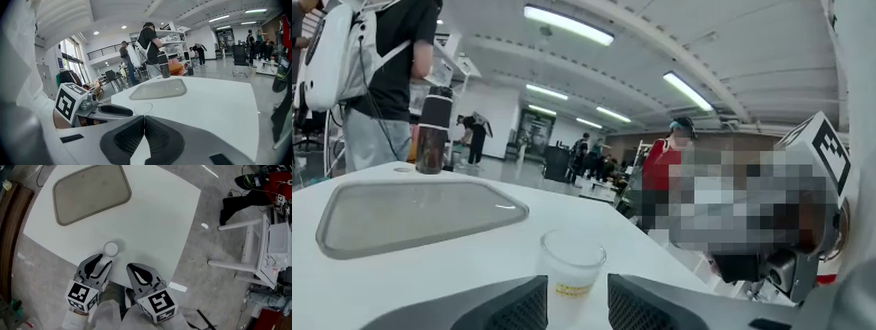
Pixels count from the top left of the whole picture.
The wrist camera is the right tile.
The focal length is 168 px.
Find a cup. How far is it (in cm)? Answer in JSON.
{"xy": [571, 274], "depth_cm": 11.2}
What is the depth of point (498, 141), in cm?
517.5
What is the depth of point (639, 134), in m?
5.150
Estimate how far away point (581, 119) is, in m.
4.784
